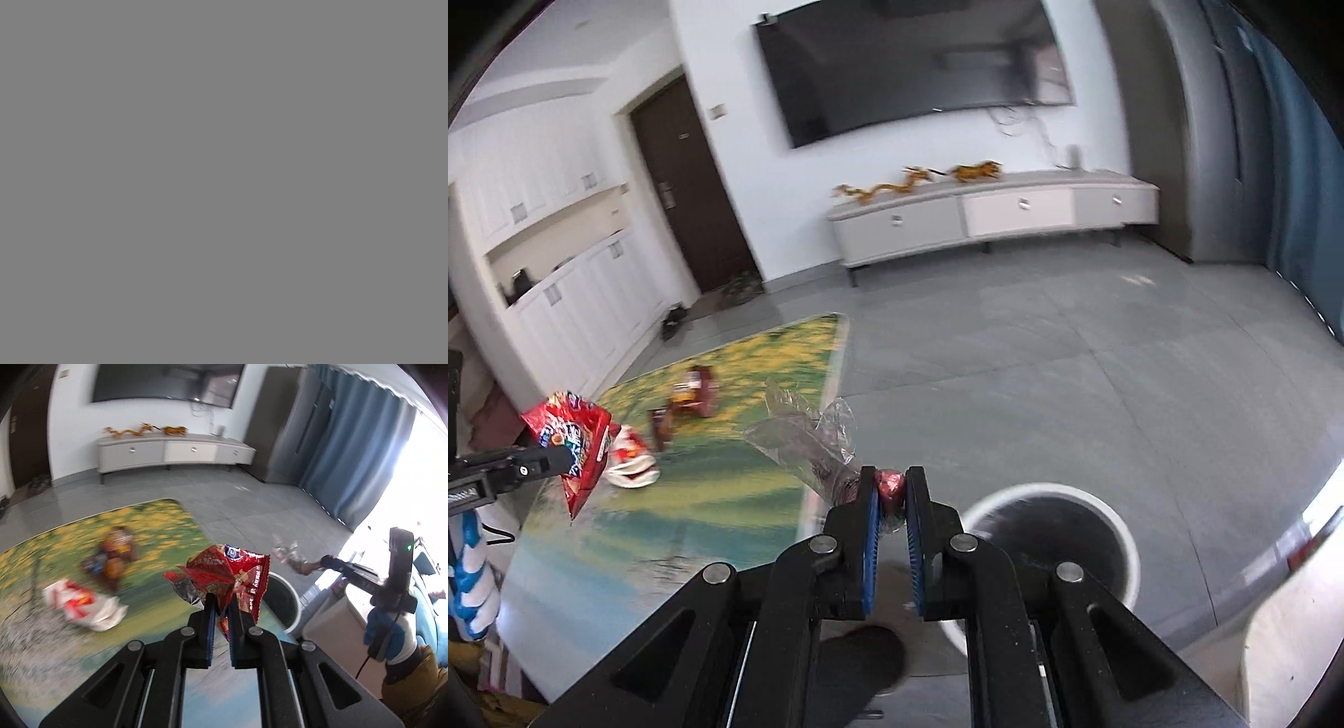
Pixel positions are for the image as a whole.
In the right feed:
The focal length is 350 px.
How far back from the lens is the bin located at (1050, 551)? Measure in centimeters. 45.7 cm.
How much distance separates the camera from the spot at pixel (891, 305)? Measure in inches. 59.1 in.
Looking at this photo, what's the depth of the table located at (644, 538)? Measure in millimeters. 251 mm.
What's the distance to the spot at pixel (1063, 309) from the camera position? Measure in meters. 1.178 m.
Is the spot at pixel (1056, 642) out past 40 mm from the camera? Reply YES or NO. YES.
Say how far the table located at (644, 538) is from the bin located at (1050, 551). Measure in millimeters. 543 mm.
